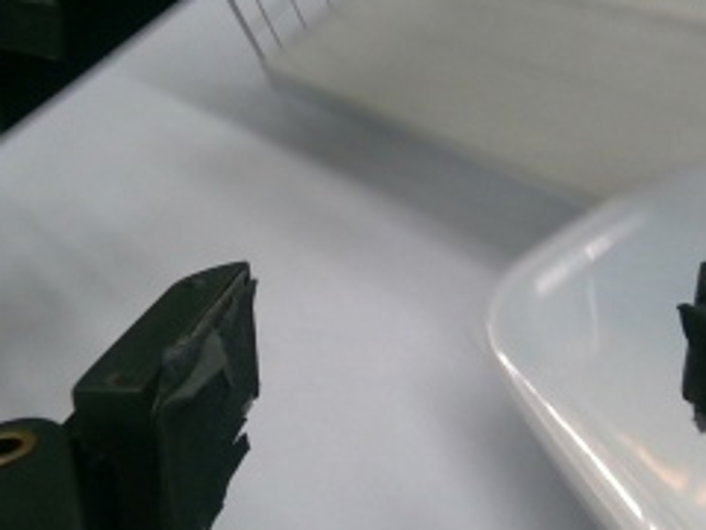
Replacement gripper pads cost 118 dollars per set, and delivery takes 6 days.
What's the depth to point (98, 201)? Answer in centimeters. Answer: 43.5
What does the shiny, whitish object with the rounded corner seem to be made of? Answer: It seems to be made of smooth, glossy plastic.
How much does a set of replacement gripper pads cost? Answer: A set of replacement gripper pads costs 118 dollars.
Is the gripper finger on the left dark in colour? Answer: Yes, it's dark.
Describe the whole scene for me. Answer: A robot gripper's dark, worn fingers reach in from the left and right edges over a white surface. A shiny whitish object with a rounded corner sits at the right, and a flat beige object with thin wires beside it lies at the top. The upper left corner beyond the white surface is very dark.
